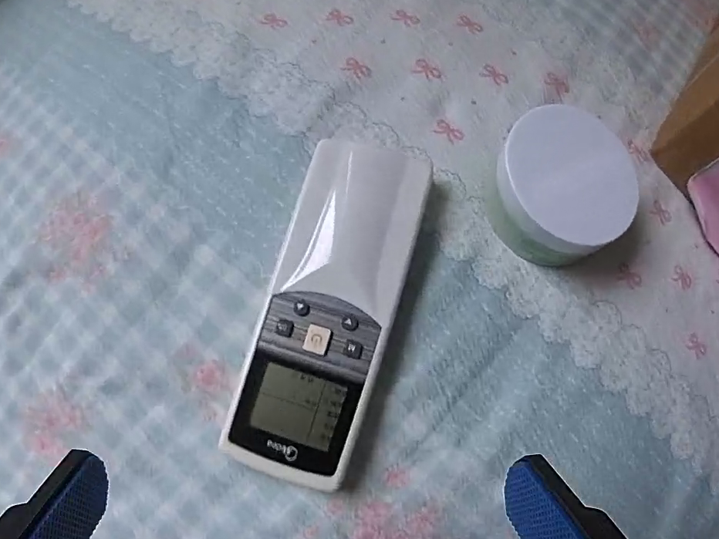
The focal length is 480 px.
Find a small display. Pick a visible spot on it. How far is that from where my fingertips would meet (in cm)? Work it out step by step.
Where the fingertips would meet: at (307, 445), depth ≈ 13.1 cm
Small display: at (297, 408), depth ≈ 20.0 cm
Forward = object depth - fingertip depth = 20.0 - 13.1 = 6.9 cm
Right of the fingertips ≈ -0.5 cm
Down from the fingertips ≈ 0.2 cm
Distance = √(forward² + right² + down²) = √(6.9² + (-0.5)² + 0.2²) = 6.9 cm
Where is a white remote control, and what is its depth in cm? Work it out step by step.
Position in the image: (322, 331)
Opposite edges: (276, 476), (382, 148)
Size in the image = √((382 - 276)² + (476 - 148)²) = 345 px
Real size ≈ 15.5 cm
Distance = focal length · real size / size in the image = 480 · 15.5 / 345 = 21.6 cm
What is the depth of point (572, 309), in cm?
20.9
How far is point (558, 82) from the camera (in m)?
0.22
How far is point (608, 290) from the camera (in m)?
0.21
